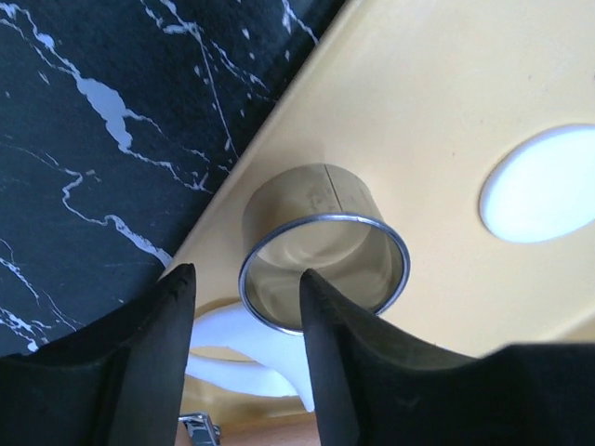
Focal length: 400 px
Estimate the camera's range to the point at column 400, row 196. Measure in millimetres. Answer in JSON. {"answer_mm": 170}
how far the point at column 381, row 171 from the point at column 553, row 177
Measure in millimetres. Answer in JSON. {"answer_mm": 70}
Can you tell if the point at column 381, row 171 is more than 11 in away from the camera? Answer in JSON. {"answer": false}
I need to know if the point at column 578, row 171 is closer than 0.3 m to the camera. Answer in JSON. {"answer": true}
